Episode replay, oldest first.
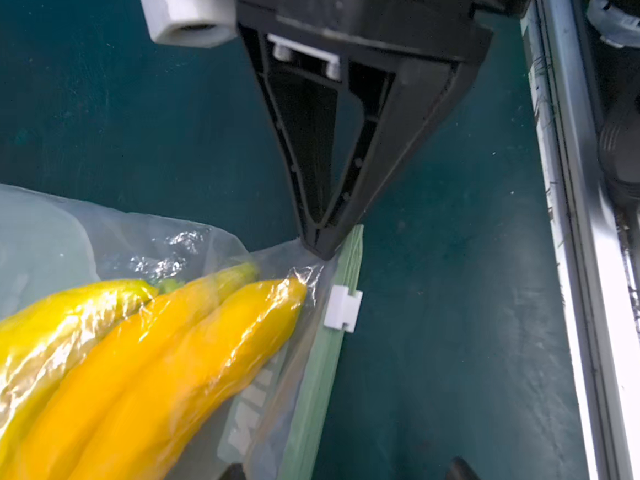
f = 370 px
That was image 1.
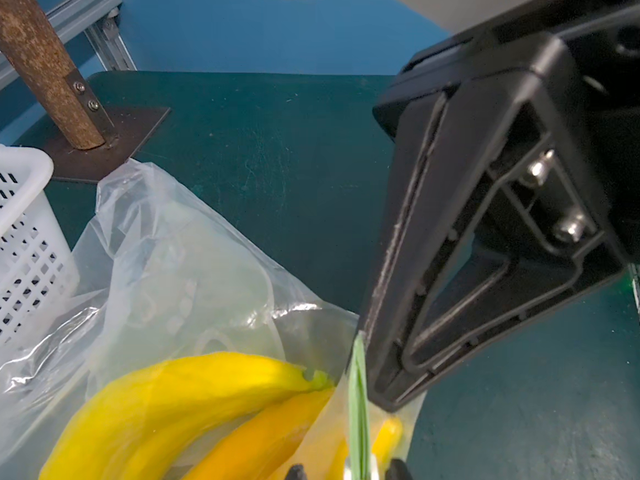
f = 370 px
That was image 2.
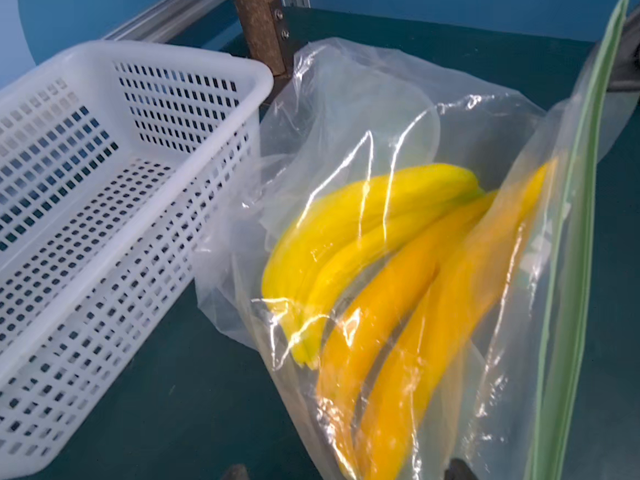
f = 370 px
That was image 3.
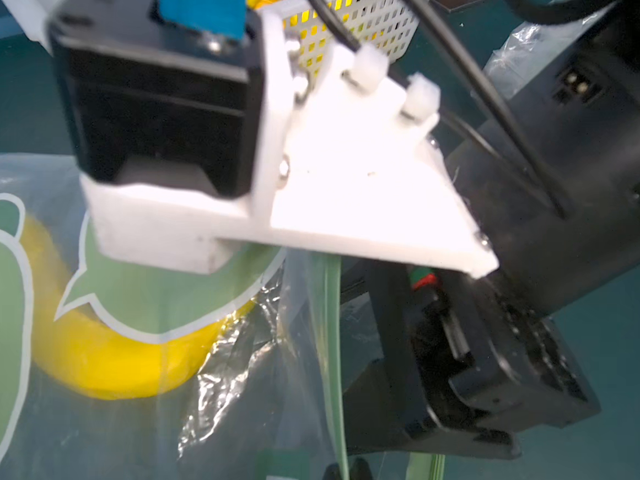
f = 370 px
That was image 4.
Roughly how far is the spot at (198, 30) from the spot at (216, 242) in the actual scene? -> 3.5cm
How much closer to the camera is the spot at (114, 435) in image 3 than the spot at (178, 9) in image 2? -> 27.7cm
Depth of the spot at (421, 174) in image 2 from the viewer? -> 9.8cm
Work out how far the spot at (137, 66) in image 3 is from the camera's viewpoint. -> 37.3cm
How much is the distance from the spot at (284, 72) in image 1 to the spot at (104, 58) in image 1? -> 27.6cm
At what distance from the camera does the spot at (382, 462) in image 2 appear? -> 12.9cm
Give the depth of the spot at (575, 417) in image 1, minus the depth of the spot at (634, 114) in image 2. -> 5.6cm
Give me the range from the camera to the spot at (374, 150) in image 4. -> 8.3cm
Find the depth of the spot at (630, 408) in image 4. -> 20.0cm
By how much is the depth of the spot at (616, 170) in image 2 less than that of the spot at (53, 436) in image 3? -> 15.8cm
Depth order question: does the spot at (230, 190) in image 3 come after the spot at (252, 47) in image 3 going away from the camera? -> no
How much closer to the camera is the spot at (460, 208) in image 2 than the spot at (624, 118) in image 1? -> 6.2cm
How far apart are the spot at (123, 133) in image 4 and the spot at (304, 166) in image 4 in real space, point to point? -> 3.2cm
